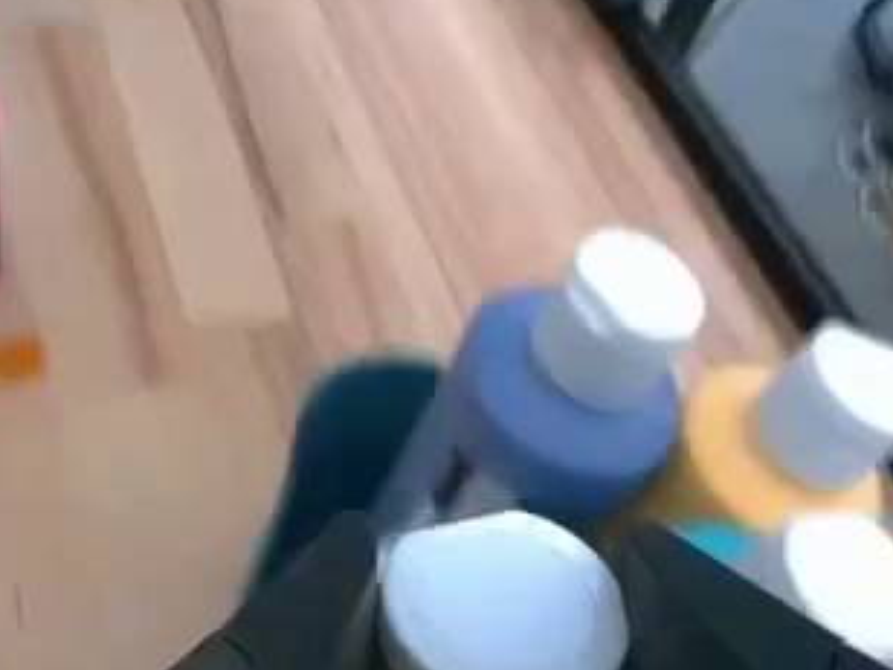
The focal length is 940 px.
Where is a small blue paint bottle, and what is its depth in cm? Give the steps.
Pixel: (546, 430)
Edges: (457, 354), (662, 463)
Size in the image = sqrt((662 - 457)**2 + (463 - 354)**2) = 232 px
Actual size ~ 4.7 cm
Depth = focal length * actual size / size in the image = 940 * 4.7 / 232 = 19.0 cm
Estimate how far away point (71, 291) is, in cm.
33.4
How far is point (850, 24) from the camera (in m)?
2.735
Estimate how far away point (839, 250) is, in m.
2.077
